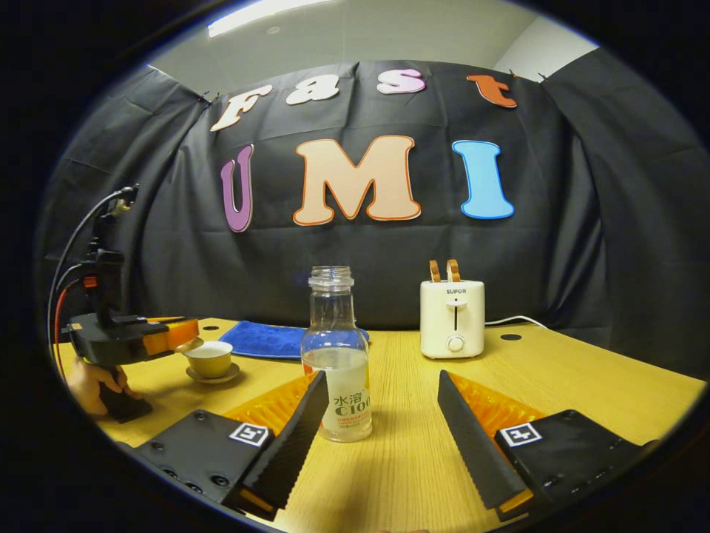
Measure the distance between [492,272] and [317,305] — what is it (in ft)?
1.723

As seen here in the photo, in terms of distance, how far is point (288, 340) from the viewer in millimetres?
468

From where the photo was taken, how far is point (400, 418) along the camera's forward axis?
0.671 feet

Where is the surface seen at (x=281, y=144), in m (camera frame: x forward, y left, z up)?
(0.601, 0.266, 0.467)

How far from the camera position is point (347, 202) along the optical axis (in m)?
0.592

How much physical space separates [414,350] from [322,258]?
1.193 ft

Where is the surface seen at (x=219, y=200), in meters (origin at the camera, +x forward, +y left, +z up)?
(0.684, 0.530, 0.293)

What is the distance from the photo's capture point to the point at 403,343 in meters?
0.497

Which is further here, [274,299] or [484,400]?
[274,299]

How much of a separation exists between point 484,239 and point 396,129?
0.454m

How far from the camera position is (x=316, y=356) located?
0.171 m

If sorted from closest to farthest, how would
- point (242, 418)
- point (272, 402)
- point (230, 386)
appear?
point (242, 418) < point (272, 402) < point (230, 386)

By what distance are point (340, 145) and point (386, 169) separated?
172 millimetres

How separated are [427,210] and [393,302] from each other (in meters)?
0.297

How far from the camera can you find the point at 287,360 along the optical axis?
39.8 cm

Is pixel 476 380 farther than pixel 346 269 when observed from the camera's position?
Yes

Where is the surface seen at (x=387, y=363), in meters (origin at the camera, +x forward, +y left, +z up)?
(0.388, -0.057, -0.210)

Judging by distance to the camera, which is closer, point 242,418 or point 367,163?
point 242,418

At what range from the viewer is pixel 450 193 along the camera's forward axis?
1.765 ft

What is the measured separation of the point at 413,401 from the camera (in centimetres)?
24.2

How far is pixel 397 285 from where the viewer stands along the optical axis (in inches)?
23.35

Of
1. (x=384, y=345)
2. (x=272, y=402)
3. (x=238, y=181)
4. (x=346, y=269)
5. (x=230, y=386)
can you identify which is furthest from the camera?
(x=238, y=181)

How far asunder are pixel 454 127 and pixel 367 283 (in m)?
0.621
